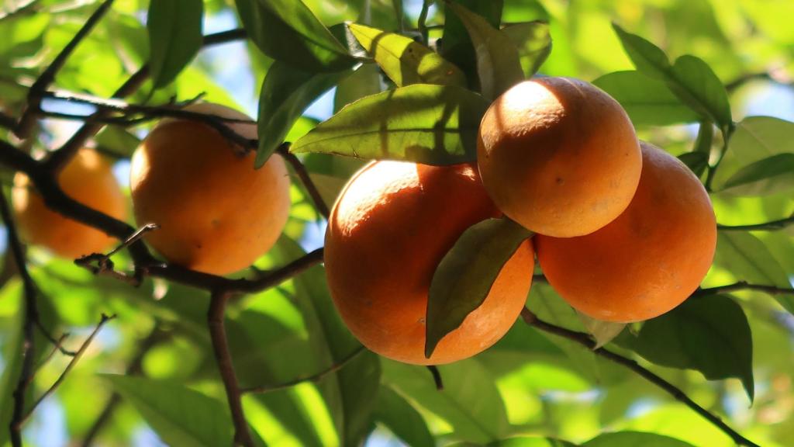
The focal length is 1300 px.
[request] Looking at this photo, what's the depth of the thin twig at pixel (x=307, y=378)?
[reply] 23.7 in.
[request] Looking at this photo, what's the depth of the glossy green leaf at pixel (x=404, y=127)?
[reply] 18.2 in.
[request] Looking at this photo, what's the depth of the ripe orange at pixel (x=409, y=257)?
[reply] 17.7 in.
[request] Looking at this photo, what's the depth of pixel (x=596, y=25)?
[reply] 32.9 in.
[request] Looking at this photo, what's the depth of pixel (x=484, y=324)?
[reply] 18.3 in.
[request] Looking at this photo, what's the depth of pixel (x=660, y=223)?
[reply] 17.8 in.
